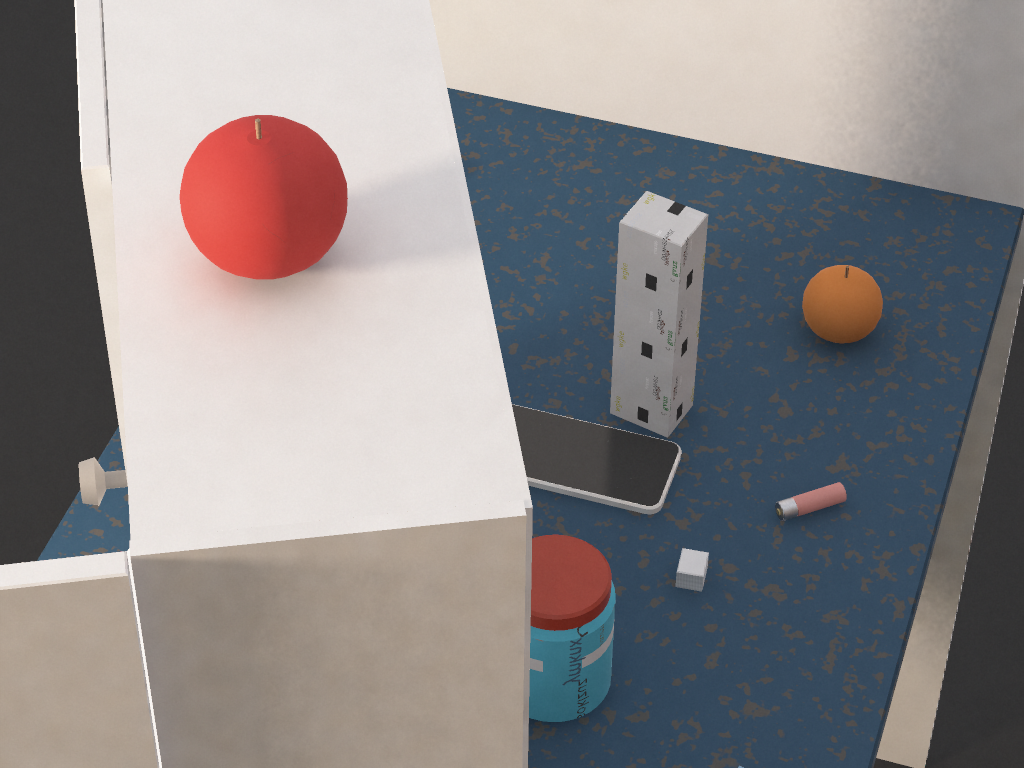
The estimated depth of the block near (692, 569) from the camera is 1.7 meters.
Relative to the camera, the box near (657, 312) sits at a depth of 1.8 meters.
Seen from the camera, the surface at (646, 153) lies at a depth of 2.1 meters.
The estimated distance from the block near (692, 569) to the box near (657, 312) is 0.2 meters.
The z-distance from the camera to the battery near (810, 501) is 1.8 meters.
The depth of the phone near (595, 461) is 1.8 meters.
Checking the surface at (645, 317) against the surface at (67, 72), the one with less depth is the surface at (645, 317).
